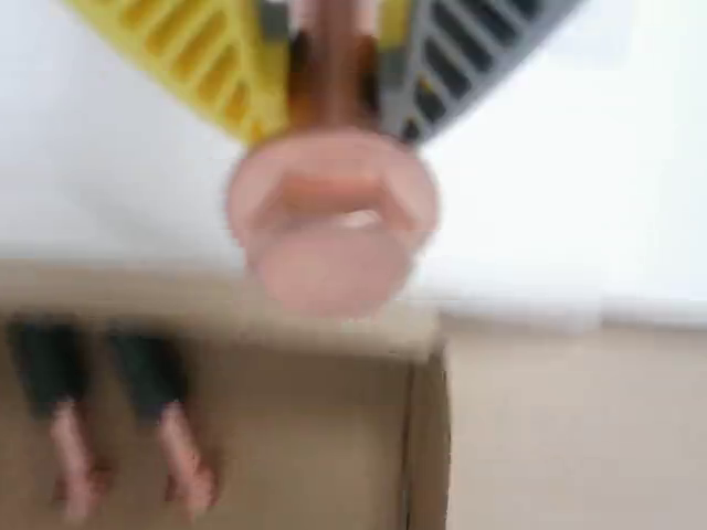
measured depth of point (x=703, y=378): 28 cm.
